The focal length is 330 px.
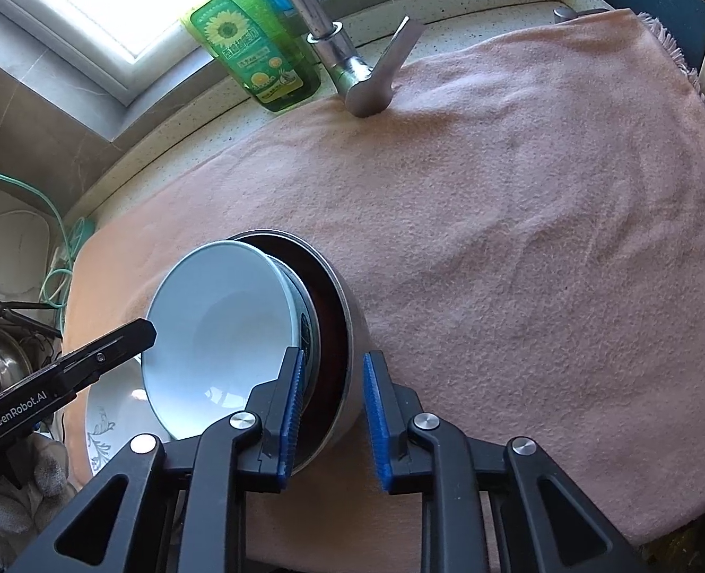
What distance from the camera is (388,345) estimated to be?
0.685ft

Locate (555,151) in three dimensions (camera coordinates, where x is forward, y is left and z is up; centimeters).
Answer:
(19.2, -15.1, 9.6)

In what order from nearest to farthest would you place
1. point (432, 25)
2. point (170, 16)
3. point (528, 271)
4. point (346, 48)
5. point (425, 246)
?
point (528, 271), point (425, 246), point (346, 48), point (432, 25), point (170, 16)

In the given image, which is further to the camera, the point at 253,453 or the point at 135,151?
the point at 135,151

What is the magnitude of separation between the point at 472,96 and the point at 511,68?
0.06 metres

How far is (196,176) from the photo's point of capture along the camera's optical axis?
0.35 m

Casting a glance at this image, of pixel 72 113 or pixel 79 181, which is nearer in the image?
pixel 72 113

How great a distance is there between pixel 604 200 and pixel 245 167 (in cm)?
32.7

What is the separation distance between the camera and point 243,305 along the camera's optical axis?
0.536 feet

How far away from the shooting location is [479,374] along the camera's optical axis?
18.3 centimetres

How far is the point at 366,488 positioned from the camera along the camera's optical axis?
0.611 feet

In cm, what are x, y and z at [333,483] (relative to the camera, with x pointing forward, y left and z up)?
(19.5, 1.1, -13.5)

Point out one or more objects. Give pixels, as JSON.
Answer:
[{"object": "steel bowl", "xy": [355, 354]}]

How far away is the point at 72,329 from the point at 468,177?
59.7 centimetres

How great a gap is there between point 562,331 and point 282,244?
17.1cm

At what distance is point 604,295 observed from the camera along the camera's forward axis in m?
0.16

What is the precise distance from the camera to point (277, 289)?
15.1 centimetres

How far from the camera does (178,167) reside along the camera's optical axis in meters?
0.44
